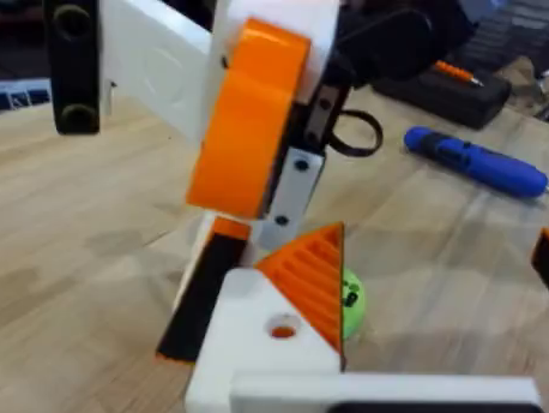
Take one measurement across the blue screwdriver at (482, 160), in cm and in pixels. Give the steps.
True size ≈ 4.7 cm
Edge pixels: (475, 181), (487, 148)
Apparent size = sqrt((487 - 475)^2 + (181 - 148)^2) = 35 px
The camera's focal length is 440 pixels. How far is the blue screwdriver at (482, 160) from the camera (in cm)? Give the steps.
Distance from the camera = focal length * true size / apparent size = 440 * 4.7 / 35 = 59.1 cm
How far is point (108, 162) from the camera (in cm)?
49.2
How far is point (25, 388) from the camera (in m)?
0.276
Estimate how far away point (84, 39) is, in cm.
24.6
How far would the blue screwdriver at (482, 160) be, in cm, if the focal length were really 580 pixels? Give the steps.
Distance from the camera = focal length * true size / apparent size = 580 * 4.7 / 35 = 77.9 cm
